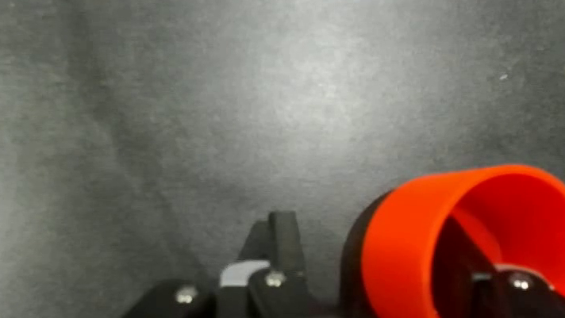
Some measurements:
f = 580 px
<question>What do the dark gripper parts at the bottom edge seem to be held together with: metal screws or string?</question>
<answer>Metal screws</answer>
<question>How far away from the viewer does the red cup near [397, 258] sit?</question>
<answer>153 millimeters</answer>
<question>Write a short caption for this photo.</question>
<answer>Gripper beside an orange-red cup</answer>
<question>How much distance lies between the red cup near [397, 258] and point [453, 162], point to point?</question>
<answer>47 millimeters</answer>
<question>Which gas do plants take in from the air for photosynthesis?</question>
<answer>Carbon dioxide</answer>
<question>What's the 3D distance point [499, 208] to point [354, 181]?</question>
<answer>43 millimeters</answer>
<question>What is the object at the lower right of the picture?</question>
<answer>It looks like a bright orange-red cup, with its open end facing the camera.</answer>
